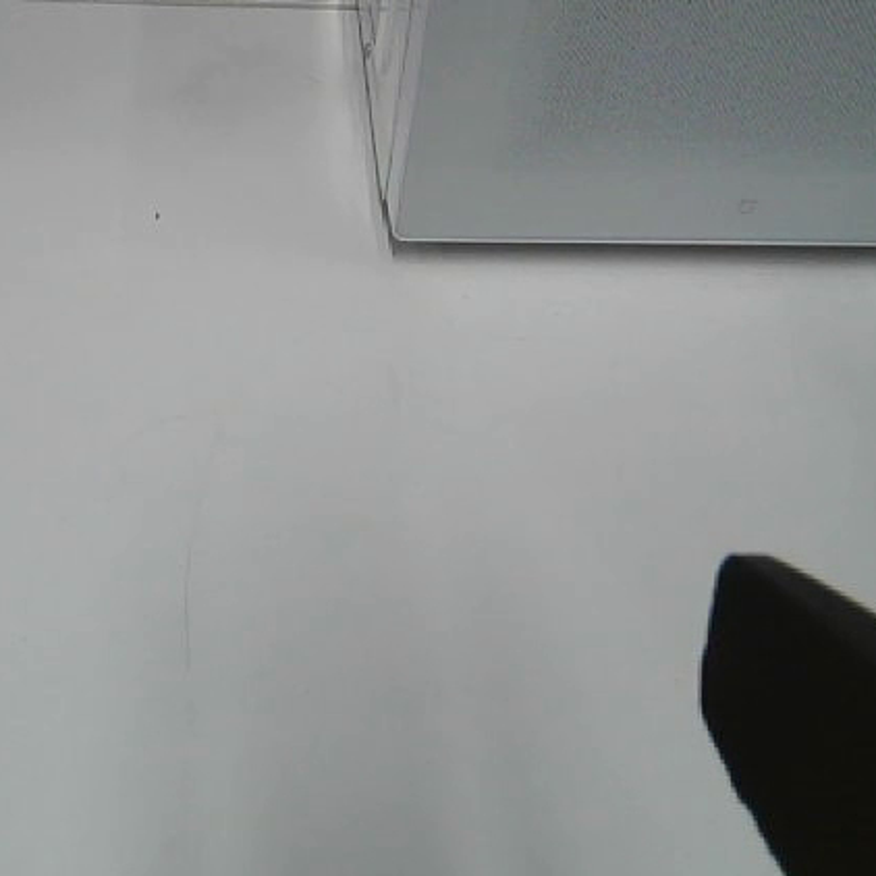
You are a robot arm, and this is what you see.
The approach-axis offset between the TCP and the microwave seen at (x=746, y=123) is 39.4 centimeters.
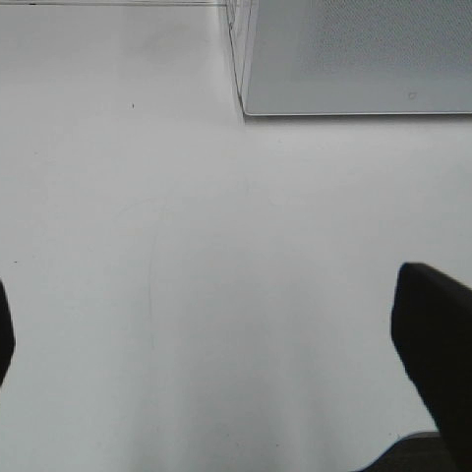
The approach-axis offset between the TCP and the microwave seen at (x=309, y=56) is 39.5 centimeters.
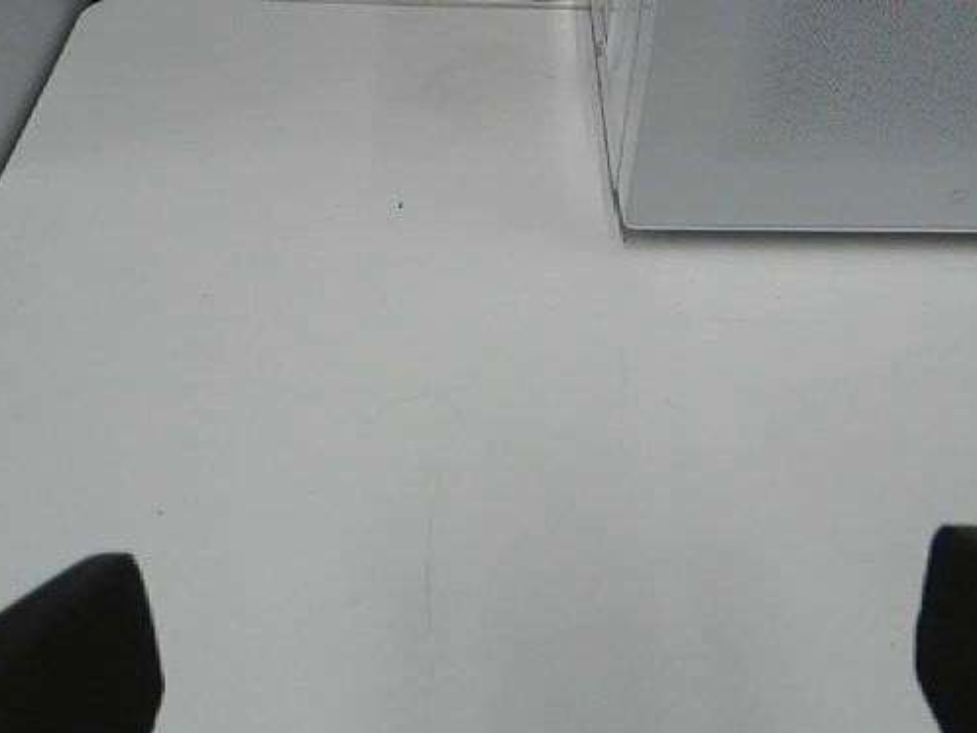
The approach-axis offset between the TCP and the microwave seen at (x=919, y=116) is 39.3 centimeters.
